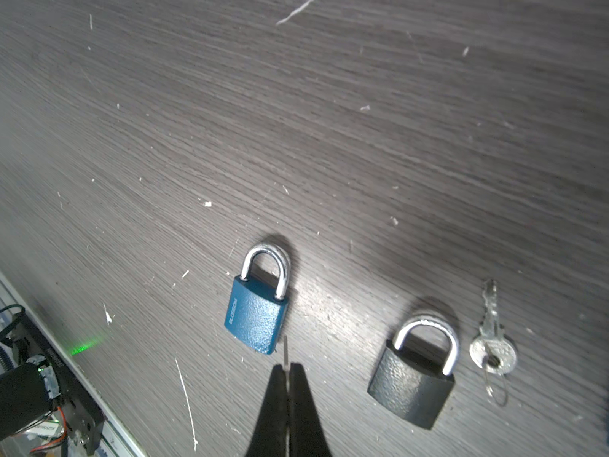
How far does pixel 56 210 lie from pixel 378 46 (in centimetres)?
33.7

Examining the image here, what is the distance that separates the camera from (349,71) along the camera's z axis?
0.129 m

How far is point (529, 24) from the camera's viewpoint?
0.103 metres

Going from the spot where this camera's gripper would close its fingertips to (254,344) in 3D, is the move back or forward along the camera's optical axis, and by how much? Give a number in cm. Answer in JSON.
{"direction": "forward", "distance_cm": 6.3}

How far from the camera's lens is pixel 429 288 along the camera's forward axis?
0.127 meters

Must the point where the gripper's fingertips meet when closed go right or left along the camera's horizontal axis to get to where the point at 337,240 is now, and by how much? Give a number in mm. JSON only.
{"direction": "right", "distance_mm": 25}

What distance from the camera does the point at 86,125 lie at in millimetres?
218

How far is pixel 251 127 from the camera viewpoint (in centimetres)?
15.4

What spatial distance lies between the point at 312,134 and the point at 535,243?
10.8cm

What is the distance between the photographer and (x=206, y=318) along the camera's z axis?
18.9cm

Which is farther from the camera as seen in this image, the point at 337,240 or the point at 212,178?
the point at 212,178

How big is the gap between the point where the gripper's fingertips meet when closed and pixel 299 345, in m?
0.070

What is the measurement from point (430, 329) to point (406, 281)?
0.025m

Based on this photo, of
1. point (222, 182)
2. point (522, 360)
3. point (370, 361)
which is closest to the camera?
point (522, 360)

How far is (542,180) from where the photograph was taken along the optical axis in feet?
0.351

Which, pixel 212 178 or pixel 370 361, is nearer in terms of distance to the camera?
pixel 370 361

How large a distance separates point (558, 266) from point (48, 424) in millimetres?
500

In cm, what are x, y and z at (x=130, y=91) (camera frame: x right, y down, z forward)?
(-13.5, -9.9, 19.0)

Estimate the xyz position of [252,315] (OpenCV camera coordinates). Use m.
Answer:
(-0.032, 0.050, 0.154)

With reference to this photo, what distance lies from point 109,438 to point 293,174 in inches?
13.87

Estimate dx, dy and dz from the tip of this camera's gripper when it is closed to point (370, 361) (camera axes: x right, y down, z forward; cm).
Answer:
(4.3, 1.8, 5.0)

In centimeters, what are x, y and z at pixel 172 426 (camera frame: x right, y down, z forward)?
(-12.1, 17.0, 22.4)

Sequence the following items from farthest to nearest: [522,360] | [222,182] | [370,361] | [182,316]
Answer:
[182,316], [222,182], [370,361], [522,360]

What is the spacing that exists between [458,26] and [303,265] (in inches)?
4.91

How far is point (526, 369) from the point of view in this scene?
0.117 meters

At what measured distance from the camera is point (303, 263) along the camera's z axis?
0.152m
